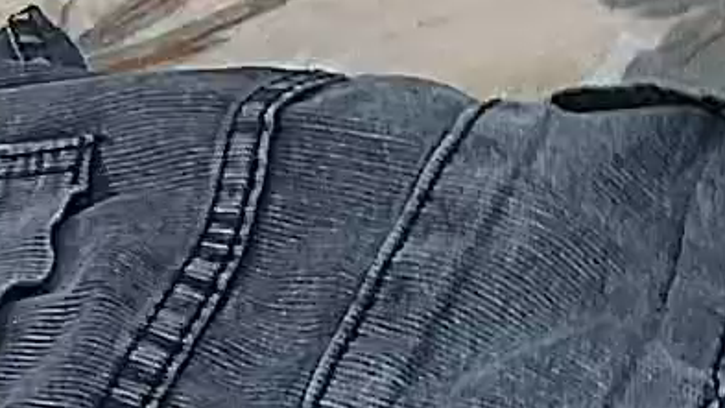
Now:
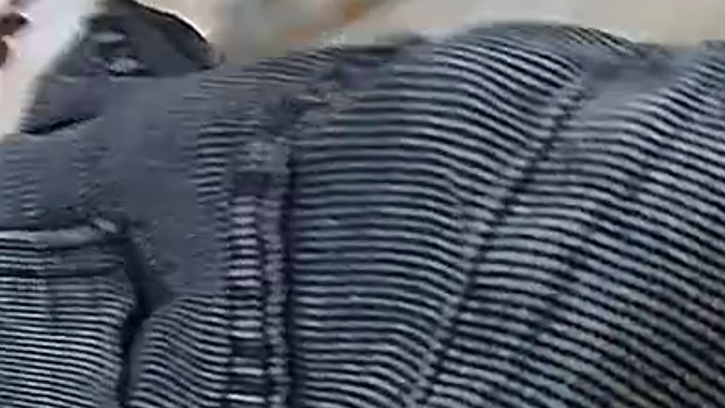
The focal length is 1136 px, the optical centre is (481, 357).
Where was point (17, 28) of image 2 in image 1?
out of view
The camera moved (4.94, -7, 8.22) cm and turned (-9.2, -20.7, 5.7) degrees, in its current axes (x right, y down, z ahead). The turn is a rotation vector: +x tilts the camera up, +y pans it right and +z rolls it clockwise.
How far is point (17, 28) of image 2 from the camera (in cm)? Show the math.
In image 1: out of view, so can't triangulate
Depth by eye ≈ 43.0 cm
